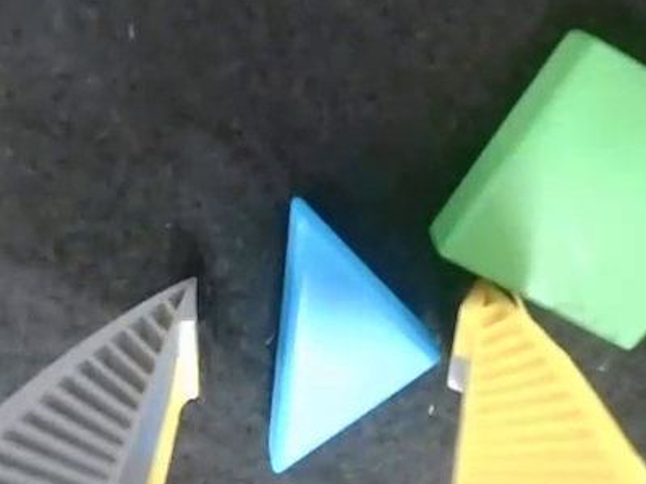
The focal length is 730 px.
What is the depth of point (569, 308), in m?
0.123
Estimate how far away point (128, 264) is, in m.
0.133
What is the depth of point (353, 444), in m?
0.143
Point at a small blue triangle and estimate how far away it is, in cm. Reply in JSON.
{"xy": [353, 347], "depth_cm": 12.6}
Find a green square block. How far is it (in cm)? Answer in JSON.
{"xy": [612, 185], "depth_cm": 11.4}
